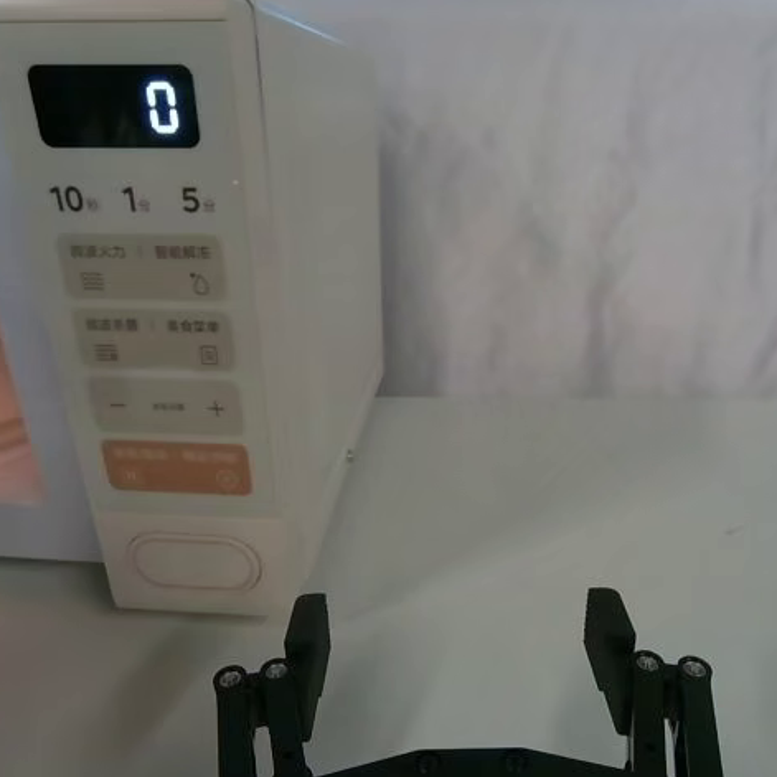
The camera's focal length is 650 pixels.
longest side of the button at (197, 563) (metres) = 0.06
